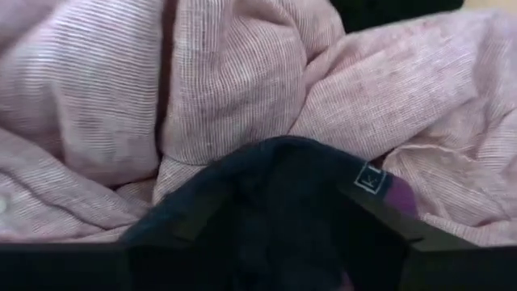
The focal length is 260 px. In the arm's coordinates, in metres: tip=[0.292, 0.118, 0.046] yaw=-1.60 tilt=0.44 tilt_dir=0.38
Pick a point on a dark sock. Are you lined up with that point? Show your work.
Dark sock: at (275, 201)
Where the gripper would land: (285, 190)
Gap right in the picture ≈ -0.003 m
Gap up in the picture ≈ -0.003 m
Picture right, in the arm's axes = (cos(yaw), sin(yaw)) = (cos(-1.60), sin(-1.60)) = (-0.029, -1.000)
Picture up, in the arm's axes = (-sin(yaw), cos(yaw)) = (1.000, -0.029)
Move = gap right × picture right + gap up × picture up = -0.003 × (-0.029, -1.000) + (-0.003) × (1.000, -0.029) = (-0.003, 0.003) m
Target = tip + move = (0.292, 0.118) + (-0.003, 0.003) = (0.289, 0.121) m
Distance to move = √((-0.003)² + 0.003²) = 0.004 m
Lined up (within 0.02 m)? 0.004 < 0.02, so yes
